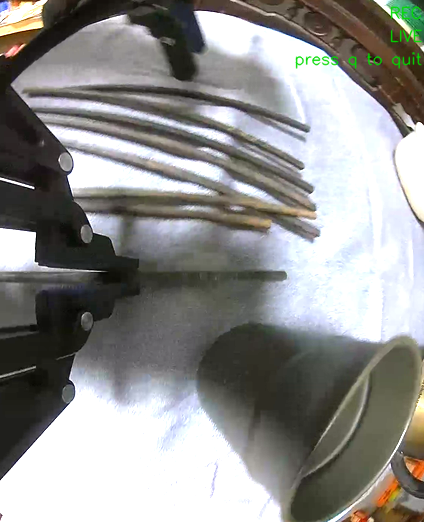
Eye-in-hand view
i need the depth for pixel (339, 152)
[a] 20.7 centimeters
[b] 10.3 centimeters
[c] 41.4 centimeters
a
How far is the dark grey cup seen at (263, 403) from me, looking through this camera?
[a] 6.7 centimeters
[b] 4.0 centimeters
a
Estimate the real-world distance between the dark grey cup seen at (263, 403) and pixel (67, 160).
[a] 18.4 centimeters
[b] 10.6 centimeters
b
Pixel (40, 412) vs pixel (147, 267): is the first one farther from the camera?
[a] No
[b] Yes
a
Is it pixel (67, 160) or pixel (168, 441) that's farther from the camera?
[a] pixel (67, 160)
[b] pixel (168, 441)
b
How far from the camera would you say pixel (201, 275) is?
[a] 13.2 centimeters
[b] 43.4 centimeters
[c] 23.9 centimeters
a
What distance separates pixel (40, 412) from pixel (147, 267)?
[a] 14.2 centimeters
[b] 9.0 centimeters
b
